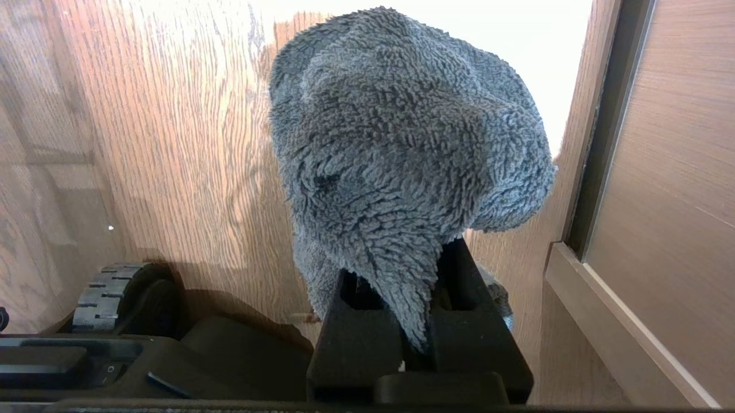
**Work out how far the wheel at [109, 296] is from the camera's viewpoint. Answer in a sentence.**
The wheel at [109, 296] lies at roughly 16.8 in from the camera.

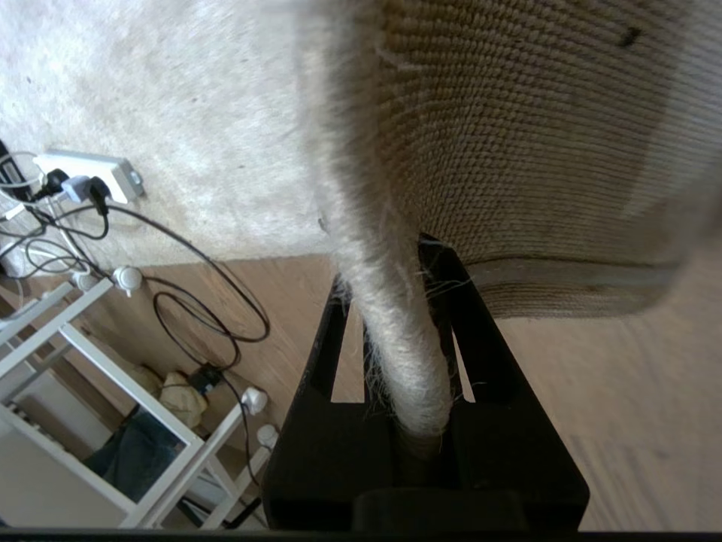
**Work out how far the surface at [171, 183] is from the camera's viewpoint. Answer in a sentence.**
The surface at [171, 183] lies at roughly 25.7 in from the camera.

